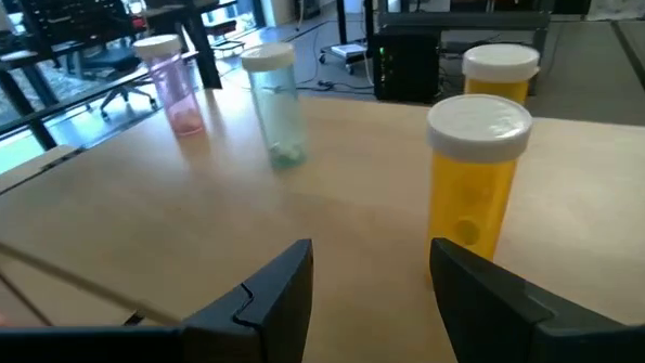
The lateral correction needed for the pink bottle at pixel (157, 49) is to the left.
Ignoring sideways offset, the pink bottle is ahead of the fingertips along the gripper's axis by 13.3cm.
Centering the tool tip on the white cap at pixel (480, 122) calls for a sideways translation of 2.5cm to the right.
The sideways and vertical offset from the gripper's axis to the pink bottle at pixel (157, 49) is 12.4cm to the left and 6.2cm up.
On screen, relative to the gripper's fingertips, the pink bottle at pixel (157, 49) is higher.
